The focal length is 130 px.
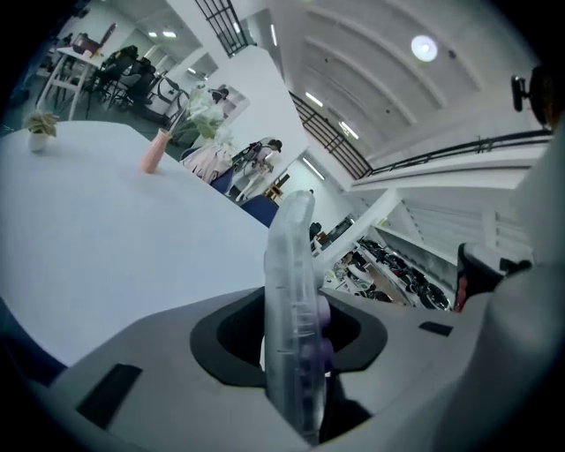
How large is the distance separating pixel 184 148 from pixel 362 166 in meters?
5.397

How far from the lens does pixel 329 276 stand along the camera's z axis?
7.488 ft

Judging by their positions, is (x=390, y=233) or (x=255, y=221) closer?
(x=255, y=221)

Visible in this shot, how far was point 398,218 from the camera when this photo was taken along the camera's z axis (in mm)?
2715

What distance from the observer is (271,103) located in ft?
8.310

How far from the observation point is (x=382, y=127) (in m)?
4.280

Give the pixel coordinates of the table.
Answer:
[107,222]

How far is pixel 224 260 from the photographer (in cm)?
32.0

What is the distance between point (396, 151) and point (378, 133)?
1.522 meters

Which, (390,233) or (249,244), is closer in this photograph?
(249,244)

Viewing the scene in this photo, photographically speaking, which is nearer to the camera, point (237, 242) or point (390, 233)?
point (237, 242)

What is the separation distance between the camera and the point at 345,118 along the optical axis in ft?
18.319

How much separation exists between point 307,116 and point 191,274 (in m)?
5.457

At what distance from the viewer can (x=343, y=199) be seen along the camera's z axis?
5.201 metres

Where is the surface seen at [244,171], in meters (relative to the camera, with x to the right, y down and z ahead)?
(-0.740, -0.992, 2.334)

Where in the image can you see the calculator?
(296,292)

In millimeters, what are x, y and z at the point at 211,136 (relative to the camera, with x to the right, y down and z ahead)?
(-198, -239, 294)

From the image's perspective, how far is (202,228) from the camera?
0.339 m

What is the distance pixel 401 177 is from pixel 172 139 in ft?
14.830
